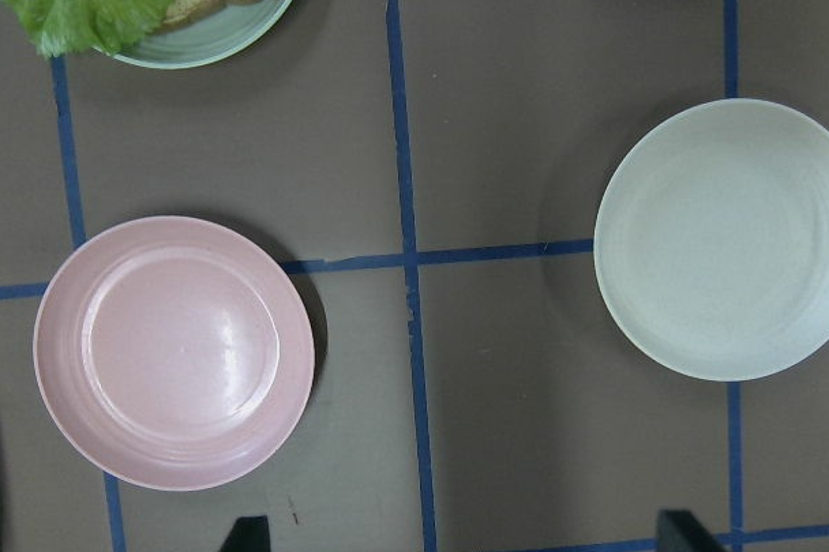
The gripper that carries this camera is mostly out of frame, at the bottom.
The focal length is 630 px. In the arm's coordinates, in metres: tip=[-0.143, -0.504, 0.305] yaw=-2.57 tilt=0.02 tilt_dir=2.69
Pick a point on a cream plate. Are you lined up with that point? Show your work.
Cream plate: at (720, 229)
Spot straight below the gripper: (423, 323)
Error right in the image: about 0.223 m
Error up in the image: about 0.071 m
Image right, in the arm's axes = (cos(yaw), sin(yaw)) = (cos(-2.57), sin(-2.57)) = (-0.841, -0.541)
Image up, in the arm's axes = (-sin(yaw), cos(yaw)) = (0.541, -0.841)
Move = error right * image right + error up * image up = 0.223 * (-0.841, -0.541) + 0.071 * (0.541, -0.841) = (-0.149, -0.180) m
New position = tip + move = (-0.143, -0.504) + (-0.149, -0.180) = (-0.292, -0.684) m
Distance to move = sqrt((-0.149)^2 + (-0.180)^2) = 0.234 m
Lined up (within 0.02 m)? 0.234 >= 0.02, so no
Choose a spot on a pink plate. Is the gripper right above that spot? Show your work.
Pink plate: at (175, 357)
Spot straight below the gripper: (423, 323)
Error right in the image: about -0.192 m
Error up in the image: about -0.024 m
Image right, in the arm's axes = (cos(yaw), sin(yaw)) = (cos(-2.57), sin(-2.57)) = (-0.841, -0.541)
Image up, in the arm's axes = (-sin(yaw), cos(yaw)) = (0.541, -0.841)
Move = error right * image right + error up * image up = -0.192 * (-0.841, -0.541) + (-0.024) * (0.541, -0.841) = (0.148, 0.124) m
New position = tip + move = (-0.143, -0.504) + (0.148, 0.124) = (0.005, -0.380) m
Distance to move = sqrt(0.148^2 + 0.124^2) = 0.193 m
Lined up (within 0.02 m)? 0.193 >= 0.02, so no
